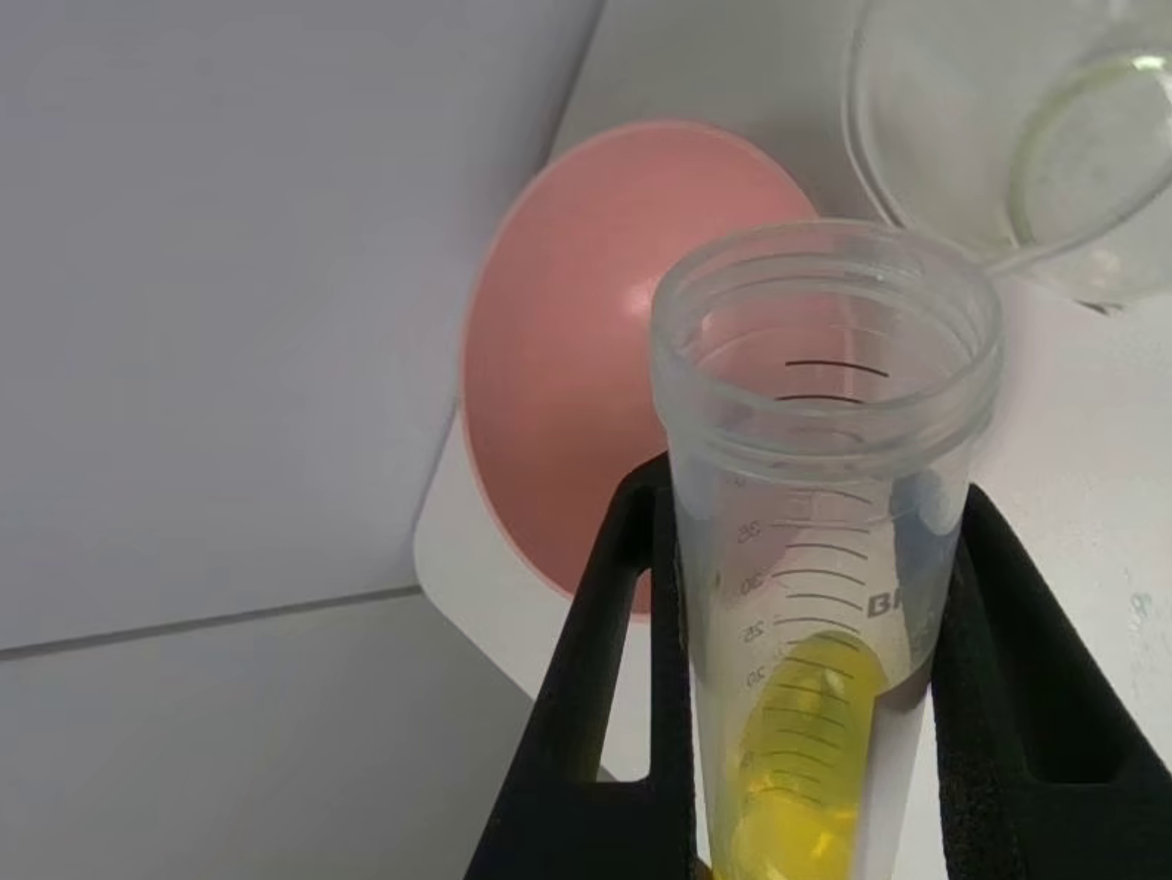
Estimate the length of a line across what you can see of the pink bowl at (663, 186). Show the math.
Actual size ~ 14.2 cm
Edges: (483, 490), (716, 129)
Size in the image = sqrt((716 - 483)**2 + (490 - 129)**2) = 430 px
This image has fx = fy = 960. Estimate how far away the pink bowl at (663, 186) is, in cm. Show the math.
Depth = focal length * actual size / size in the image = 960 * 14.2 / 430 = 31.7 cm
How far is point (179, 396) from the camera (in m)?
0.334
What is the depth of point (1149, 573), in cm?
29.0
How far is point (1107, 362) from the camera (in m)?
0.293
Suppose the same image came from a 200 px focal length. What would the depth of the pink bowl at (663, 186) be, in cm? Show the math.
Depth = focal length * actual size / size in the image = 200 * 14.2 / 430 = 6.6 cm
